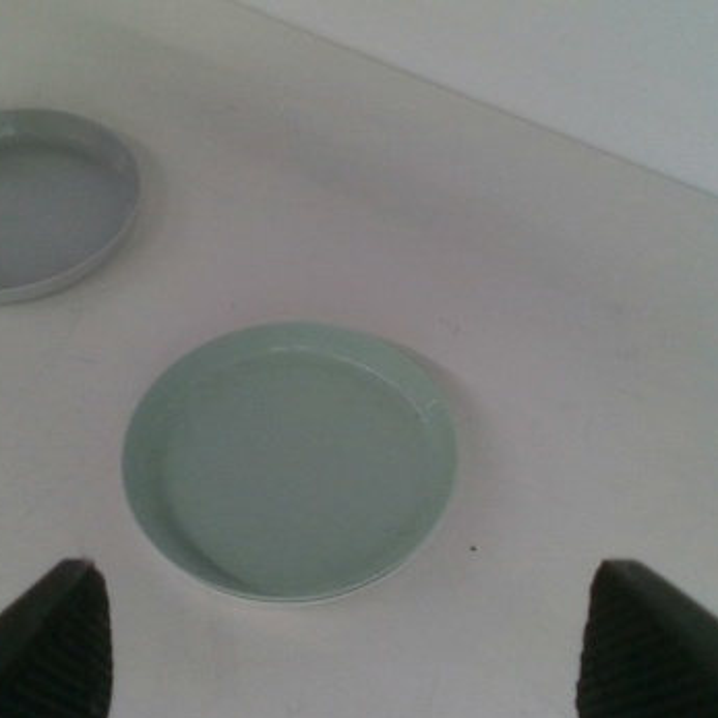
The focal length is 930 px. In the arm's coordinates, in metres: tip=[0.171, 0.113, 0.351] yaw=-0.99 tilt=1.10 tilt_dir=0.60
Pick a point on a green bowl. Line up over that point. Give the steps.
Green bowl: at (290, 466)
Spot straight below the gripper: below the picture
Error right in the picture: about -0.024 m
Error up in the picture: about 0.263 m
Picture right, in the arm's axes = (cos(yaw), sin(yaw)) = (cos(-0.99), sin(-0.99)) = (0.549, -0.836)
Picture up, in the arm's axes = (-sin(yaw), cos(yaw)) = (0.836, 0.549)
Move = error right * picture right + error up * picture up = -0.024 * (0.549, -0.836) + 0.263 * (0.836, 0.549) = (0.207, 0.164) m
Goal = tip + move = (0.171, 0.113) + (0.207, 0.164) = (0.378, 0.277) m
Length of the move = sqrt(0.207^2 + 0.164^2) = 0.264 m
Lined up before moving (within 0.02 m)? 0.264 >= 0.02, so no
